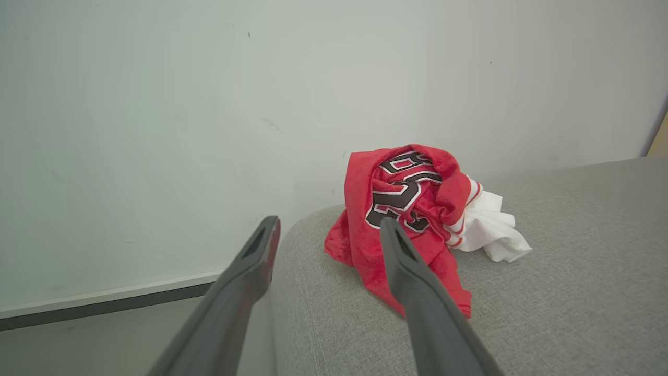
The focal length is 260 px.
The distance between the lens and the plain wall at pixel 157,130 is 0.481 m.
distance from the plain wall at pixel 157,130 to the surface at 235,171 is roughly 0.159 m
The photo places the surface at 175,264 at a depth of 0.618 m.
